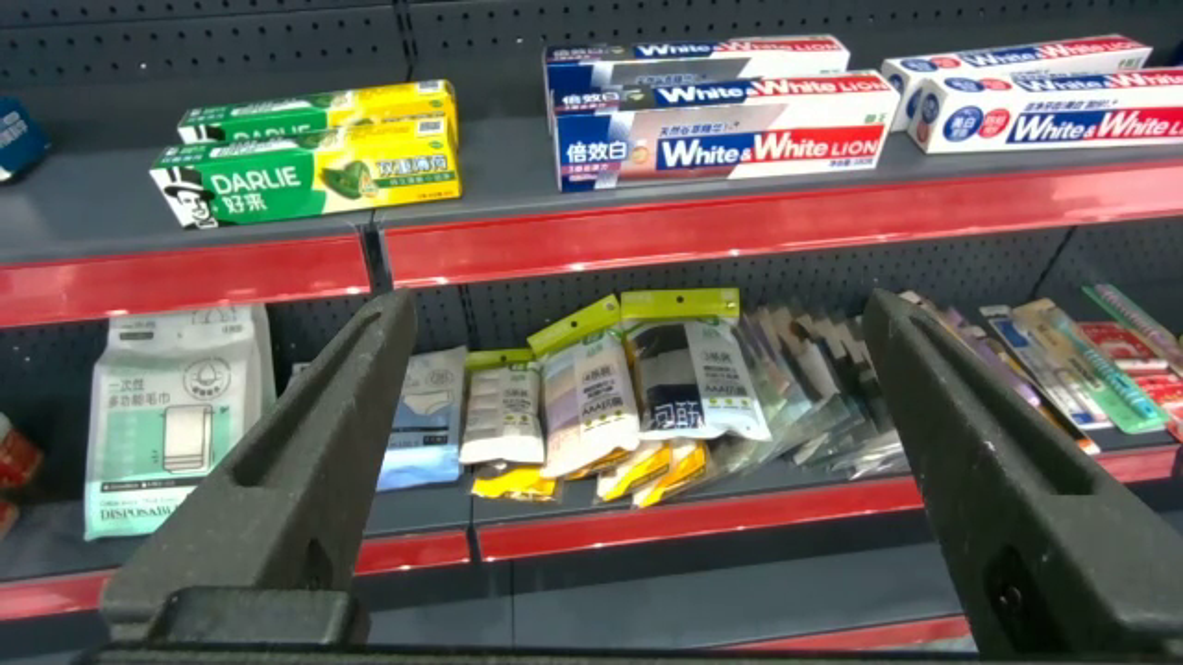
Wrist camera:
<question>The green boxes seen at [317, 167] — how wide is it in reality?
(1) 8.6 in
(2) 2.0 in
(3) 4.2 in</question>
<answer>(2)</answer>
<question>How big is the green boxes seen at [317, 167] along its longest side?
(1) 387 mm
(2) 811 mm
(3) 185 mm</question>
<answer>(3)</answer>
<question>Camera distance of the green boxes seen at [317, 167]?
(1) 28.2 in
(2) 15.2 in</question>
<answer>(2)</answer>
